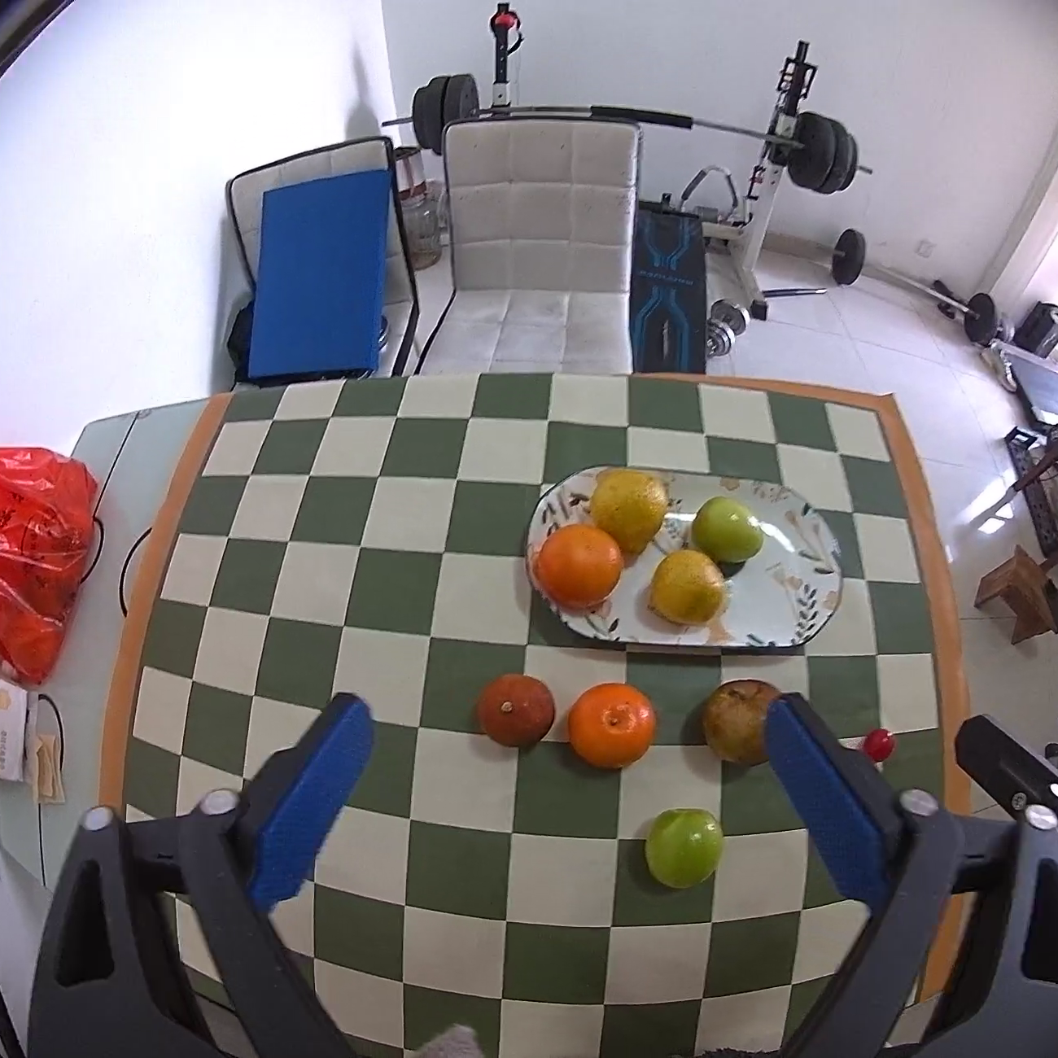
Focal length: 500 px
What is the Euclidean distance between the yellow fruit at (x=631, y=501) and the brownish fruit at (x=734, y=714)? I need it in inches.
=> 6.9 inches
Estimate the distance from the camera to the yellow fruit at (x=631, y=501). I need it in inches.
=> 14.8 inches
The bright orange at (x=612, y=718): how wide? I need it in inches.
=> 2.4 inches
